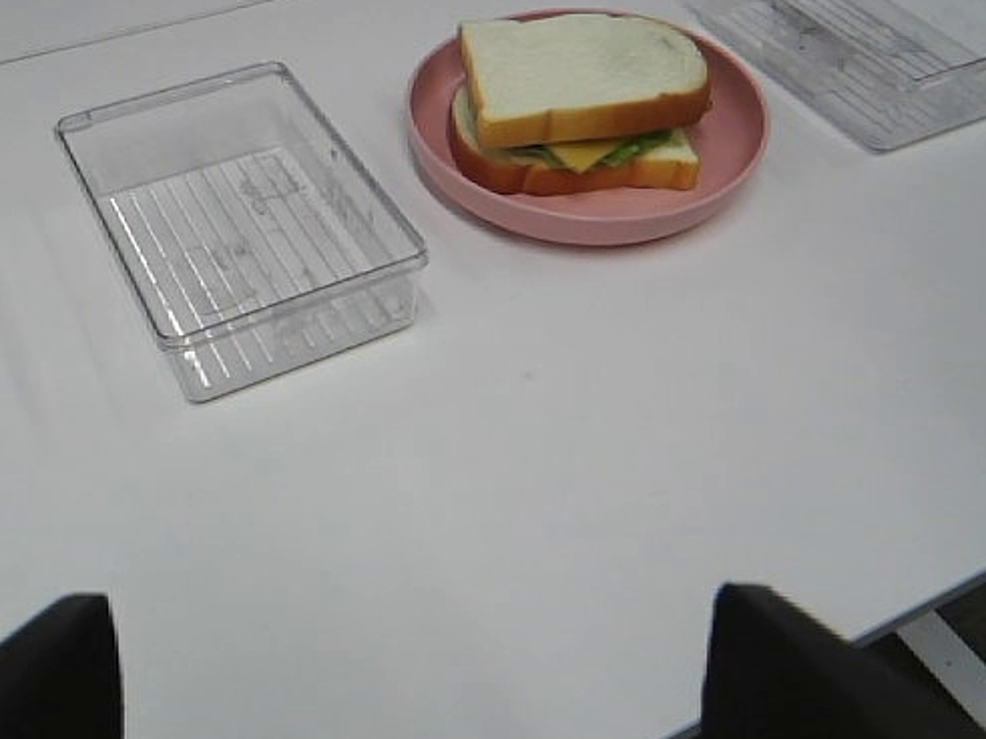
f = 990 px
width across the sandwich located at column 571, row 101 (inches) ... 5.8
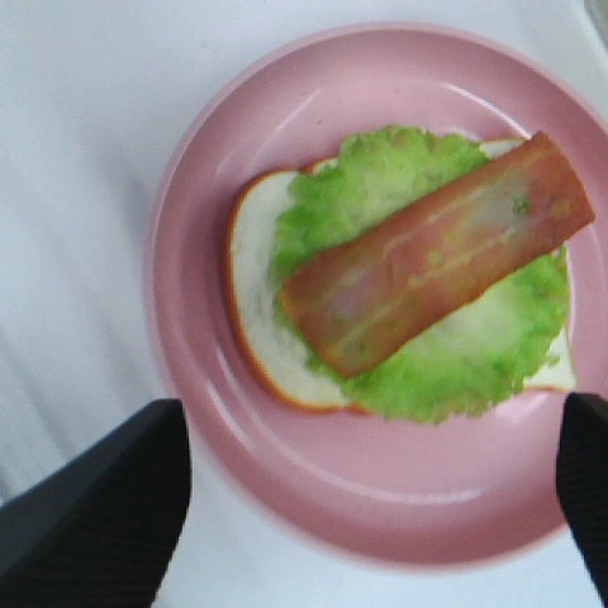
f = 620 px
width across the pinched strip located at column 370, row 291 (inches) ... 1.6
